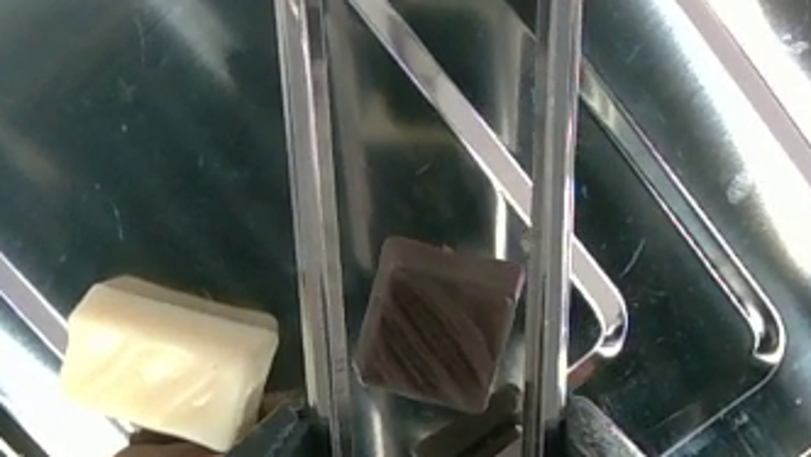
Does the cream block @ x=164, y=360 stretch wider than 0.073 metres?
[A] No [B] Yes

A

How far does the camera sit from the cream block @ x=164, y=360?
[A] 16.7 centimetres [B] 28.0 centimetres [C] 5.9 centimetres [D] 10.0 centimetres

A

